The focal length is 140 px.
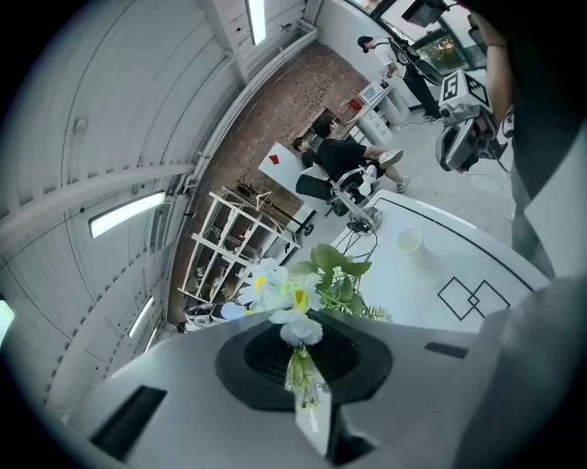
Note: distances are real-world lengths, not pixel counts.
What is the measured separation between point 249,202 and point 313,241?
61.58 inches

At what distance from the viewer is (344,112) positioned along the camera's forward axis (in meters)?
2.17

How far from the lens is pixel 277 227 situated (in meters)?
3.05

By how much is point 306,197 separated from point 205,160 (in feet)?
6.62

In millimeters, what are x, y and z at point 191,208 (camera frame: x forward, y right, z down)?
(2723, -2427, -667)

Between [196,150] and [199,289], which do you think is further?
[199,289]

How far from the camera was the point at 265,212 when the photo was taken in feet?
9.82

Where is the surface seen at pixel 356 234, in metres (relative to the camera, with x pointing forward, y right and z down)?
(0.636, 0.289, -0.015)

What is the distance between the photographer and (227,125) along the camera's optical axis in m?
1.93

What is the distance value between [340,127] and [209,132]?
266.7 cm

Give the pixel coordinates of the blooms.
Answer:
[285, 294]

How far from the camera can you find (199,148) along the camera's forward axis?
88.41 inches

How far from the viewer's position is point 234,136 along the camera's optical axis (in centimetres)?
221.6

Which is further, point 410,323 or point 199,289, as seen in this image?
point 199,289

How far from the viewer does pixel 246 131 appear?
2.21 metres

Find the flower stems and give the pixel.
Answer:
[298, 367]

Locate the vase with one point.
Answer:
(410, 241)

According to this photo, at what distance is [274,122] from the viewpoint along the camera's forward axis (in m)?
2.19

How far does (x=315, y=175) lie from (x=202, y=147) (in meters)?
2.54

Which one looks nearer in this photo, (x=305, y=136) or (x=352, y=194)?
(x=352, y=194)
